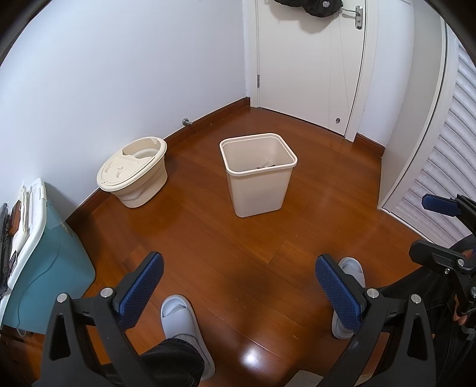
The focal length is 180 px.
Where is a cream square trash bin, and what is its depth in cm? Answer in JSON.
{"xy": [255, 193], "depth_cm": 63.0}
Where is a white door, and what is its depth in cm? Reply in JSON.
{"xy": [312, 59], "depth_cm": 88.5}
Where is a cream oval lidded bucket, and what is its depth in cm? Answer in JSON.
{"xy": [134, 176], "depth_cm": 64.3}
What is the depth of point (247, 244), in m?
0.657
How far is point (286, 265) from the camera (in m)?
0.597
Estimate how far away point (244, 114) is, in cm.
135.6
